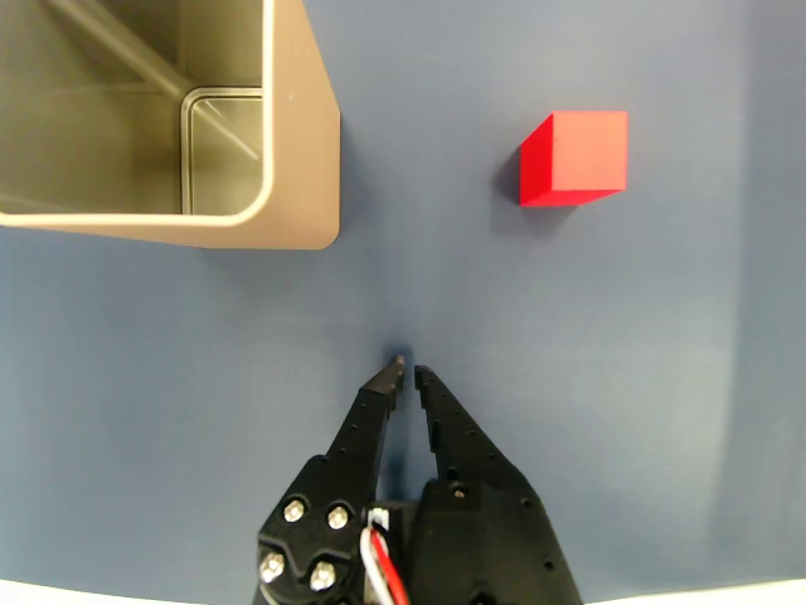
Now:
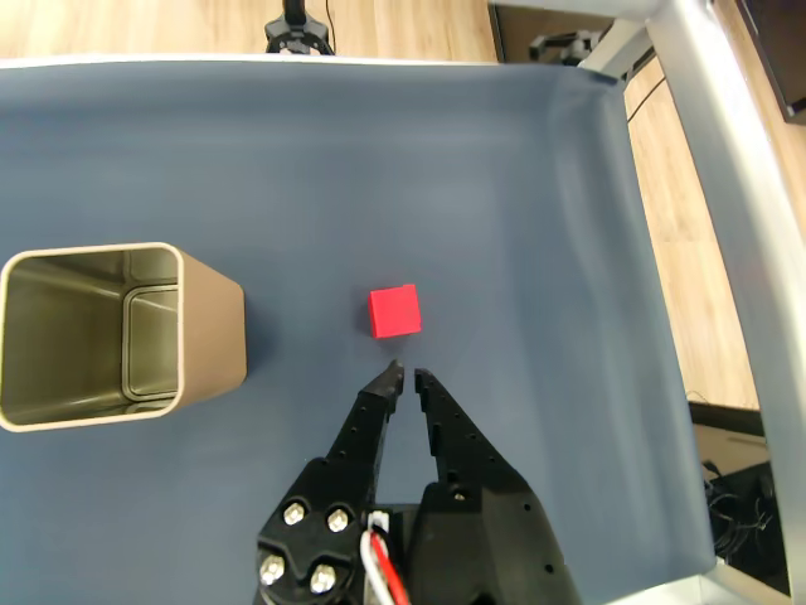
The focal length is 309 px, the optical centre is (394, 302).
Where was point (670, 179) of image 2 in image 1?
out of view
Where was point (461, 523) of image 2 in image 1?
on the gripper
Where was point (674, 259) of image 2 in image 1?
out of view
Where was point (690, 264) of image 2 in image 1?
out of view
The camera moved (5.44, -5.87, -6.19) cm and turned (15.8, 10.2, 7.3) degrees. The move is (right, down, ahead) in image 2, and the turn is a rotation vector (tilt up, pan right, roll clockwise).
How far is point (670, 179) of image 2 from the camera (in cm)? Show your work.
Same point in image 1: out of view, so can't triangulate
Estimated depth ~ 106.3 cm
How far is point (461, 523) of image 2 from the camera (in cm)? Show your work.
Same point in image 1: it moves with the camera, so can't triangulate
Estimated depth ~ 7.3 cm
